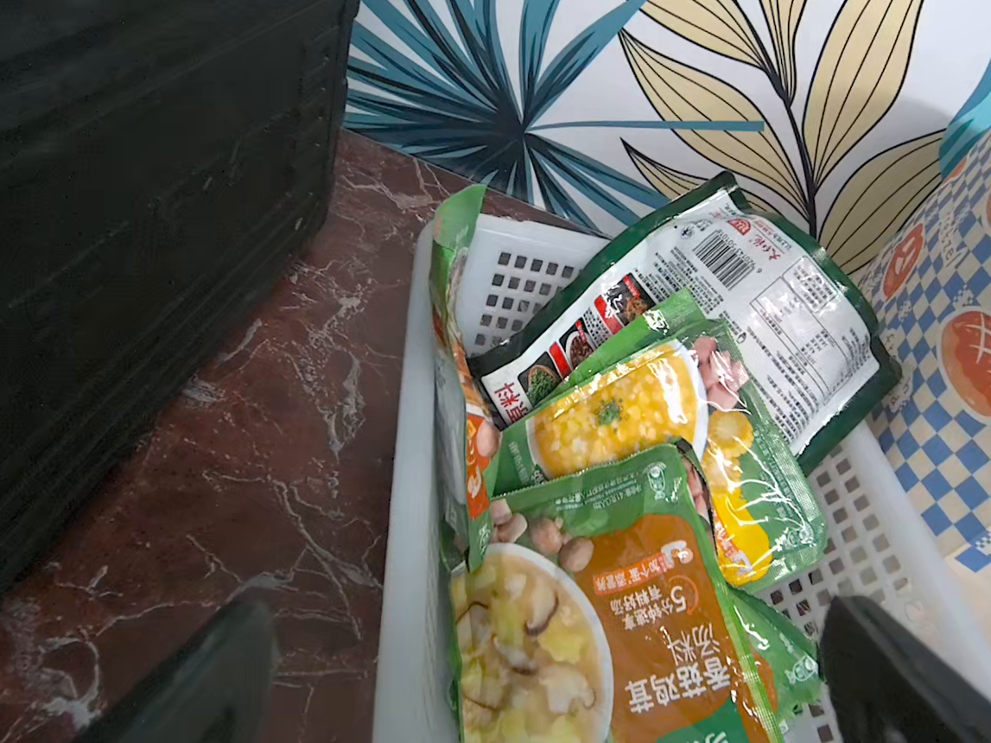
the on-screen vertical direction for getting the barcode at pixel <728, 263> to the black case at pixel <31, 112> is up
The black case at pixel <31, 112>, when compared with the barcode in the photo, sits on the left.
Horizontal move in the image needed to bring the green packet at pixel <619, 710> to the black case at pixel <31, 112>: left.
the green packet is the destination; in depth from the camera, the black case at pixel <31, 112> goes farther
